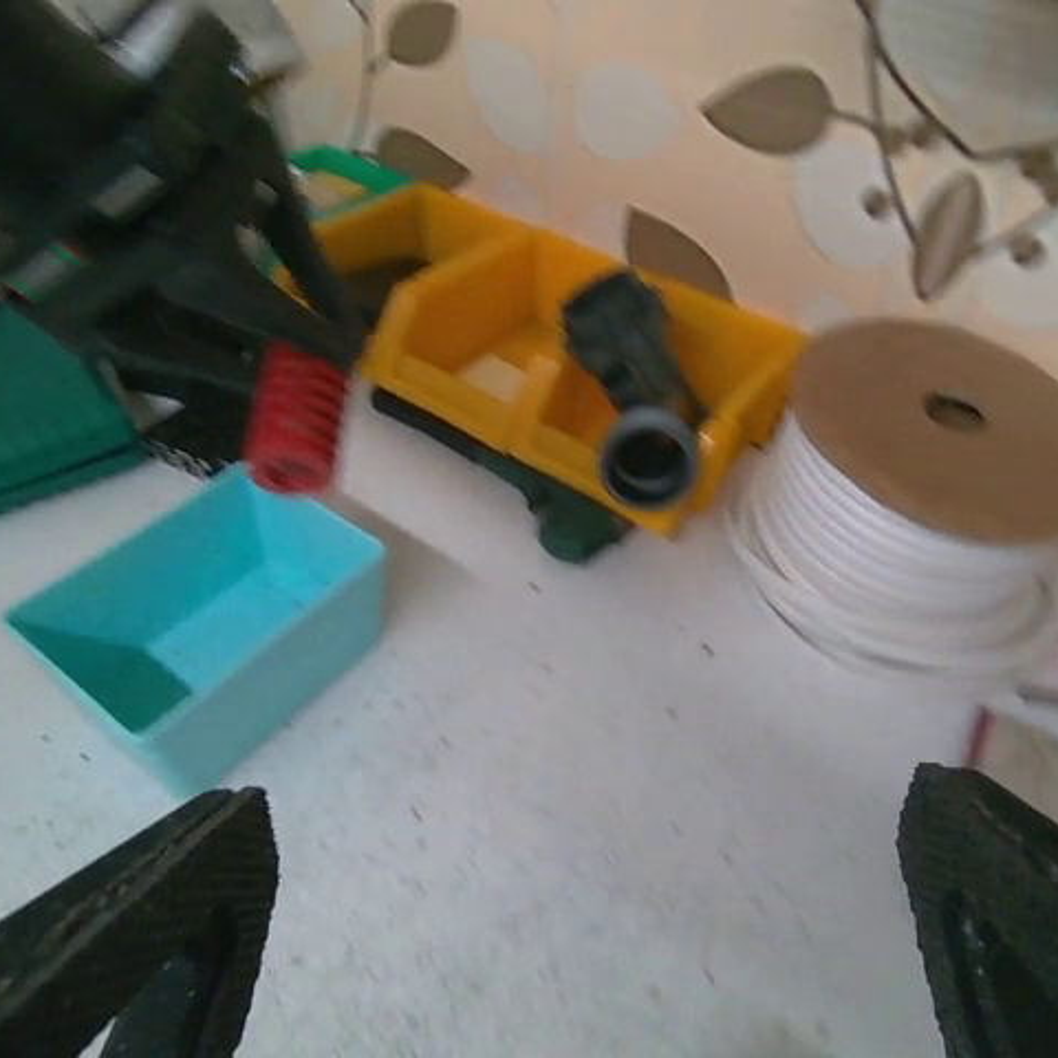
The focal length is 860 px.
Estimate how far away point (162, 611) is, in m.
0.458
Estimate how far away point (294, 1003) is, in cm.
34.1
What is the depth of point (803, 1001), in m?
0.350
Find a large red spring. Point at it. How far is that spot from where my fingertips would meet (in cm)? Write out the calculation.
Where the fingertips would meet: pixel (575, 820), depth ~ 9.6 cm
Large red spring: pixel (300, 395), depth ~ 26.3 cm
Forward = object depth - fingertip depth = 26.3 - 9.6 = 16.7 cm
Right of the fingertips ~ -8.3 cm
Down from the fingertips ~ -7.3 cm
Distance = sqrt(forward**2 + right**2 + down**2) = sqrt(16.7**2 + (-8.3)**2 + (-7.3)**2) = 20.0 cm
